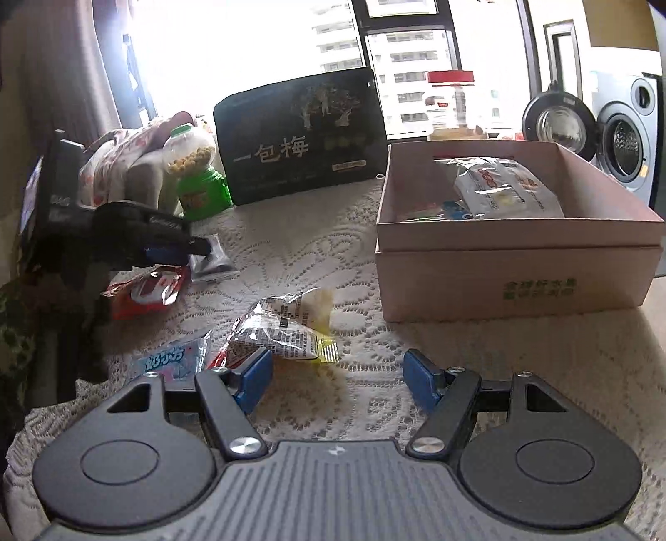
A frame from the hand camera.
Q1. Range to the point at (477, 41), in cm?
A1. It's roughly 168.1 cm from the lens.

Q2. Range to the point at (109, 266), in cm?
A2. It's roughly 17.8 cm from the lens.

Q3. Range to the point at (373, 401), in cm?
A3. It's roughly 15.1 cm from the lens.

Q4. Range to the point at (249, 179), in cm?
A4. It's roughly 42.1 cm from the lens.

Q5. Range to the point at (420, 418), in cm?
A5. It's roughly 13.7 cm from the lens.

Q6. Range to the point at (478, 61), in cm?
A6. It's roughly 178.9 cm from the lens.

